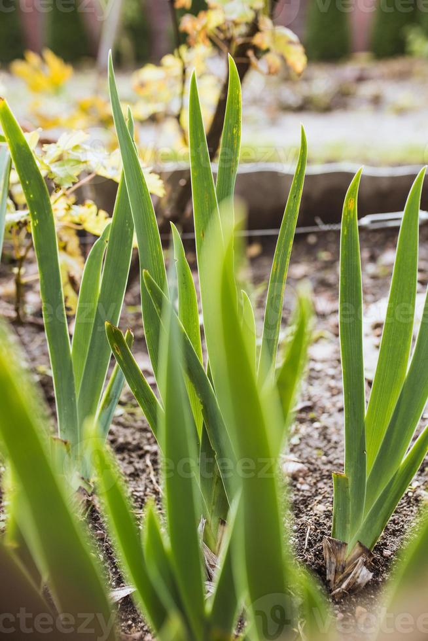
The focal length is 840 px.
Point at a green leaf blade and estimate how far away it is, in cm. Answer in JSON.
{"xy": [352, 355], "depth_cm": 58.0}
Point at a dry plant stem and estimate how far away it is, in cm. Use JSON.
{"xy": [346, 566], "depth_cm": 60.9}
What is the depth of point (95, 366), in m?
0.657
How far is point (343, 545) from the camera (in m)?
0.606
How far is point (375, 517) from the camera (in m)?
0.591
